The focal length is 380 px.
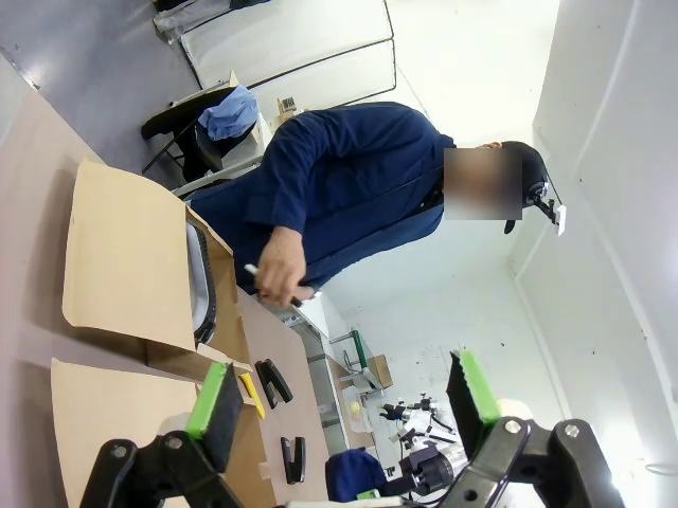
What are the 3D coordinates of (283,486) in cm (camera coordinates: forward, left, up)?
(75.0, 12.4, -50.7)

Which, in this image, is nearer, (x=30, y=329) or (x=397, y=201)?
(x=30, y=329)

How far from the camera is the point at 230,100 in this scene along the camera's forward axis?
1.915 m

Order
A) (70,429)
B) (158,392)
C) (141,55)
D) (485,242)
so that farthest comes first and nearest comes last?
1. (485,242)
2. (141,55)
3. (158,392)
4. (70,429)

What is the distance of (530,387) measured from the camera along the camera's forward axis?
3.131 meters

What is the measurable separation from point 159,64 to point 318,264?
229.4 cm

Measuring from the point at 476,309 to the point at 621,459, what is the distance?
2081 mm

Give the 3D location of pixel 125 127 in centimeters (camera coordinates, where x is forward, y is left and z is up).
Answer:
(172.7, 112.4, 69.7)

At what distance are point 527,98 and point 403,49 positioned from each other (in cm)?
119.1

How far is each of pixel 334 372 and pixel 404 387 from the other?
1516mm

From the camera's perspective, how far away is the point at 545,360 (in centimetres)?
322.0

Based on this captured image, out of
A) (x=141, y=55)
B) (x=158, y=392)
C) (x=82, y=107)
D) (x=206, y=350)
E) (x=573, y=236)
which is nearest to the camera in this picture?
(x=158, y=392)

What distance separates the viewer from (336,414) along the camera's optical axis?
199.1 centimetres

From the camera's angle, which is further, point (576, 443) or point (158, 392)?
point (158, 392)

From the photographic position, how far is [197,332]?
501mm

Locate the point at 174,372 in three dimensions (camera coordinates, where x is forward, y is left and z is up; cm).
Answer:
(52.7, 24.8, -17.0)

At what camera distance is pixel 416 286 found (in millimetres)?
4009

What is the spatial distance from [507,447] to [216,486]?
73 millimetres

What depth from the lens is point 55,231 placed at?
0.366 metres

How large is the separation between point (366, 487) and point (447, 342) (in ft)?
10.426

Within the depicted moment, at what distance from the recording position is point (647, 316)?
1.721 metres

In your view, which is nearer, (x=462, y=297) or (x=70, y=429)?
(x=70, y=429)

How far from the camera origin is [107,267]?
0.379 metres
